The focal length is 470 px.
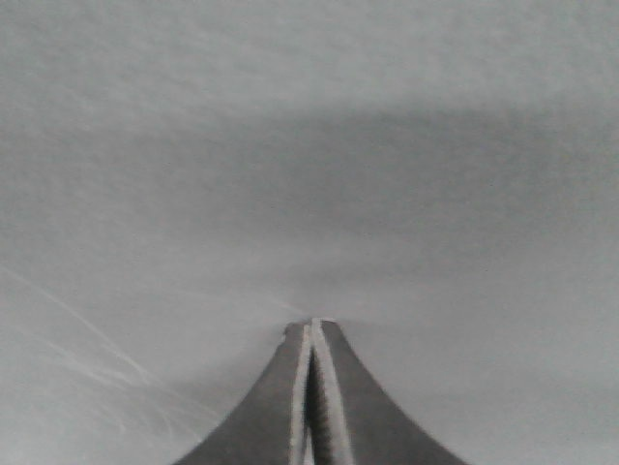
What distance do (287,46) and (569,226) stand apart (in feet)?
0.273

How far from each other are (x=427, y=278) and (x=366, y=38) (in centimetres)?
6.5

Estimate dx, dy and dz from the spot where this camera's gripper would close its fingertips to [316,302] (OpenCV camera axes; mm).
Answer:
(0, -10, 13)

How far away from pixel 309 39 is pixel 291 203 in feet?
0.123

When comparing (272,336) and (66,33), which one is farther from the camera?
(272,336)

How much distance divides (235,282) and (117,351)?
0.040 m

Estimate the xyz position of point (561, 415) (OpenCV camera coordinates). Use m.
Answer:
(0.087, 0.068, 0.168)

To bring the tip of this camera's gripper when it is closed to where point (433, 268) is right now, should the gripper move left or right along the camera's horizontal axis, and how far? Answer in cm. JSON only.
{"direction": "right", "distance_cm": 3.1}

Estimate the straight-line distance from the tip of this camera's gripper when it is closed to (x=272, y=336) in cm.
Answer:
2.1

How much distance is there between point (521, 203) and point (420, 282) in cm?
3.2

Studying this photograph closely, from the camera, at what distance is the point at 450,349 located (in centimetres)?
14.4

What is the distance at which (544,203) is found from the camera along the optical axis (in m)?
0.118

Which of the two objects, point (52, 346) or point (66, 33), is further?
point (52, 346)

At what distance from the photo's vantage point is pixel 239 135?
0.341 ft

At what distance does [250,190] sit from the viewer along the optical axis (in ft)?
0.364

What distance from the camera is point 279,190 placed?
11.1cm

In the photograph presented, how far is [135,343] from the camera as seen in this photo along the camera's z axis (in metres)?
0.131

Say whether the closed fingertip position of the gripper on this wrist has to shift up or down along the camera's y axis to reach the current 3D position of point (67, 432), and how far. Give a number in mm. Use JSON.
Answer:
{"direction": "down", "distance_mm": 34}

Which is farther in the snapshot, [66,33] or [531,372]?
[531,372]

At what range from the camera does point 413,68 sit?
98 mm

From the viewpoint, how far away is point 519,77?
0.100m

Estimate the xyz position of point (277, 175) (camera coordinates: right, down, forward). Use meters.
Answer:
(-0.008, -0.011, 0.109)

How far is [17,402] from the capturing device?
0.140 meters

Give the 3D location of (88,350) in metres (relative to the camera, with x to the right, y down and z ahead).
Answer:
(-0.062, 0.035, 0.132)

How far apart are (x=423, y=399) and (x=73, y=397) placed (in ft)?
0.350
